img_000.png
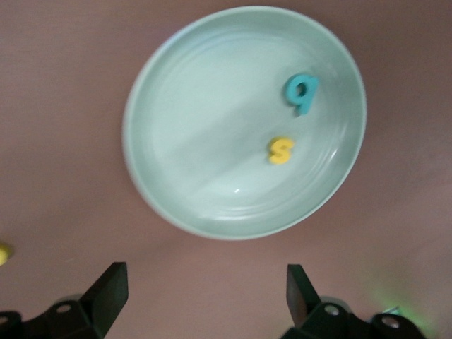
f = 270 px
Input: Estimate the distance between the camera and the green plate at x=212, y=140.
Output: About 0.240 m.
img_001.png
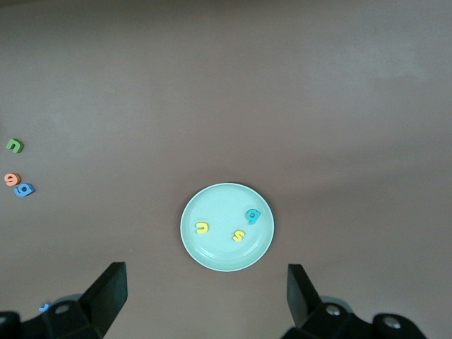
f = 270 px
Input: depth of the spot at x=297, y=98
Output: About 0.558 m from the camera.
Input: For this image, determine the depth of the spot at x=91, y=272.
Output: That's 0.610 m.
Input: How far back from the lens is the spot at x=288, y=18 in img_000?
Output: 0.186 m from the camera.
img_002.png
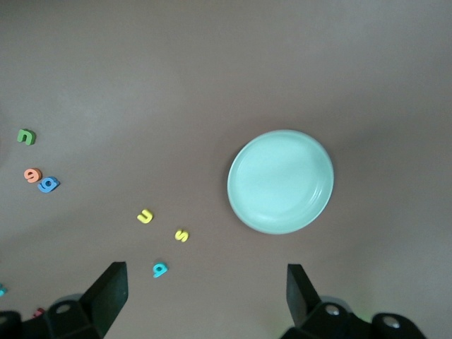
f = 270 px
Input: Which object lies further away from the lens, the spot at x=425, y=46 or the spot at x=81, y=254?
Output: The spot at x=81, y=254, it's more distant.
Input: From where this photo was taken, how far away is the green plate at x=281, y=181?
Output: 0.526 m, roughly.
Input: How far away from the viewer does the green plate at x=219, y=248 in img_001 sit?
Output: Estimated at 0.605 m.
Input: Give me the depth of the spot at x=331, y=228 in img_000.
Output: 0.318 m or so.
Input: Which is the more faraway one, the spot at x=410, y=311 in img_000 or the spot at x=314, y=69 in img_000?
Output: The spot at x=410, y=311 in img_000 is farther.
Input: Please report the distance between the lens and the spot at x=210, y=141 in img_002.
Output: I'd estimate 0.505 m.
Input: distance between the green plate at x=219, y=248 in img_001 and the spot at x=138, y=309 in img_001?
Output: The distance is about 0.243 m.
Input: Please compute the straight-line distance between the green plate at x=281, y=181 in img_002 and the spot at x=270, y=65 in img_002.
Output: It's about 0.213 m.
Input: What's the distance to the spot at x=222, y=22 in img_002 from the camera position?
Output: Close to 0.455 m.
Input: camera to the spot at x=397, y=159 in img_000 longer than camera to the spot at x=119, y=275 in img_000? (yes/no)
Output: yes
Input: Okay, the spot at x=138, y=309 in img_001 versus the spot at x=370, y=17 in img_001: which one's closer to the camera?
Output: The spot at x=370, y=17 in img_001 is nearer.
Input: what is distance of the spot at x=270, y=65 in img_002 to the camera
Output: About 0.475 m from the camera.
